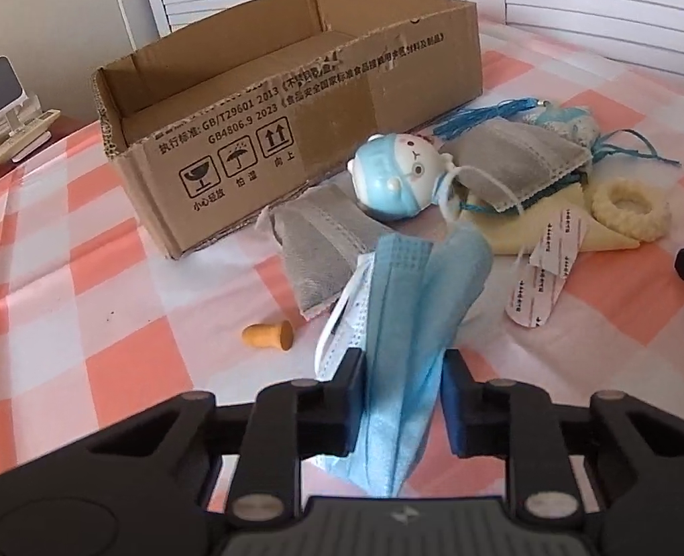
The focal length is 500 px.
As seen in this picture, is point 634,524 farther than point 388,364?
No

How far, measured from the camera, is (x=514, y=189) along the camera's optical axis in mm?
241

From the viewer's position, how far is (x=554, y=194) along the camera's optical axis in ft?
0.799

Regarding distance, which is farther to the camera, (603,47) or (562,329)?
(603,47)

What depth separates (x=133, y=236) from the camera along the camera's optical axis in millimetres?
320

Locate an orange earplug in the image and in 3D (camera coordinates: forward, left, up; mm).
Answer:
(270,333), at (224, 32, -25)

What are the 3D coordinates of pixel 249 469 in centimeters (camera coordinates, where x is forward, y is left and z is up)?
(7.3, 1.5, -3.0)

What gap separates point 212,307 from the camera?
0.848ft

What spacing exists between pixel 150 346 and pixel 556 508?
0.754 ft

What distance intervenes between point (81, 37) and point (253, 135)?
888mm

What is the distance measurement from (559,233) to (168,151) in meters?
0.203

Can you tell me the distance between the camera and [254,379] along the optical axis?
221 millimetres

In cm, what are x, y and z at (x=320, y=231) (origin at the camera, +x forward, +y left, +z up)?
(24.3, 1.0, 2.3)

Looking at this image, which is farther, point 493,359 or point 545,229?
point 545,229

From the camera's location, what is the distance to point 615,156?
0.268m

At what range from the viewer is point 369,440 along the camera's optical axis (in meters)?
0.132

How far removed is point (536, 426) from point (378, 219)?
19.2 centimetres

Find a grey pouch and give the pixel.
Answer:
[324,248]

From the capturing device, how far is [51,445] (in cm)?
21.3

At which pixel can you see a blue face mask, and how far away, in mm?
(411, 328), 139 mm

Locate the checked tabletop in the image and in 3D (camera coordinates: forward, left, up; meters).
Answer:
(646, 362), at (0.176, -0.123, -0.037)
